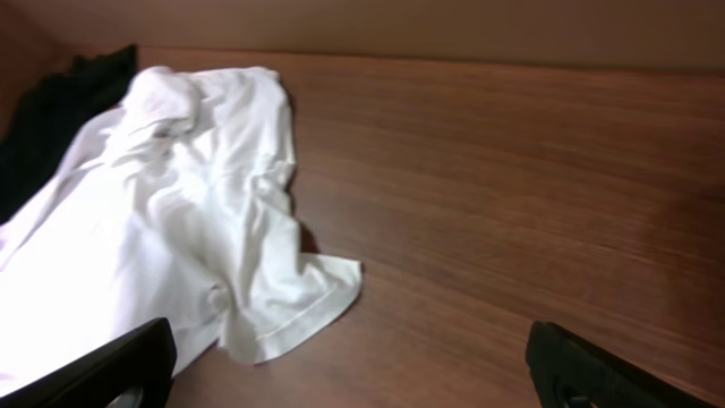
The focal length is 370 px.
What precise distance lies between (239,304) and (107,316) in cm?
17.8

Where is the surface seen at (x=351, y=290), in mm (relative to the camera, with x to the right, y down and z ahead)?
(-6, 74, 309)

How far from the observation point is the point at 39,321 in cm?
42.3

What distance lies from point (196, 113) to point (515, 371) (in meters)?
0.451

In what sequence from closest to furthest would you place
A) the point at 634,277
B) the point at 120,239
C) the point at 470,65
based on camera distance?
the point at 634,277 < the point at 470,65 < the point at 120,239

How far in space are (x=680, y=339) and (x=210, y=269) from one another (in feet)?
1.241

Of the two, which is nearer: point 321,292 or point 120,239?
point 321,292

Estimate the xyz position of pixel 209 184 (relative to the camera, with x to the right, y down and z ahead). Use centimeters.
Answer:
(-17.2, -2.1, 42.0)

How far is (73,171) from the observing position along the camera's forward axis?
0.516 metres

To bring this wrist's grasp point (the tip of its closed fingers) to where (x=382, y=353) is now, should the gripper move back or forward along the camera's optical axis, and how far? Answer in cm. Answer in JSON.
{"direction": "forward", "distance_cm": 18.9}

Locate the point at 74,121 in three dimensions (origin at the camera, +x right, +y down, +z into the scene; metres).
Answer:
(-0.460, -0.131, 0.588)

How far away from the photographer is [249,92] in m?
0.459

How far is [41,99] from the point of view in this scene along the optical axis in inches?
23.84

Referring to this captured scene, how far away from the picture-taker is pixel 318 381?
290 mm

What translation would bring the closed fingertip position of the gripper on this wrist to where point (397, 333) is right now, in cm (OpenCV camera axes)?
(3.0, 6.7, 19.2)

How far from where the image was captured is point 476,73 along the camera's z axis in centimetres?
37.3

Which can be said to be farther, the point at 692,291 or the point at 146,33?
the point at 146,33

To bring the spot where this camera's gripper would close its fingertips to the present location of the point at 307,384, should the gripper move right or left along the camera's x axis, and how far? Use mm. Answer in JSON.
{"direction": "left", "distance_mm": 41}

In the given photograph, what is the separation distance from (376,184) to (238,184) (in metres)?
0.149

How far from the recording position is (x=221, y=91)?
18.68 inches

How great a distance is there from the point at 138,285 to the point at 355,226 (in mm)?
252

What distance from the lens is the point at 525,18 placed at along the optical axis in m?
0.314

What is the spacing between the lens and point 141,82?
0.500 meters

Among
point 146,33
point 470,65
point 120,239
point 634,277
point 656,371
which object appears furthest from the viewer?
point 146,33

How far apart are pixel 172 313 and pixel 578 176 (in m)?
0.392

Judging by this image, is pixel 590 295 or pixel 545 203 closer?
pixel 590 295

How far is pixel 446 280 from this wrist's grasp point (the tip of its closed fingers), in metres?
0.210
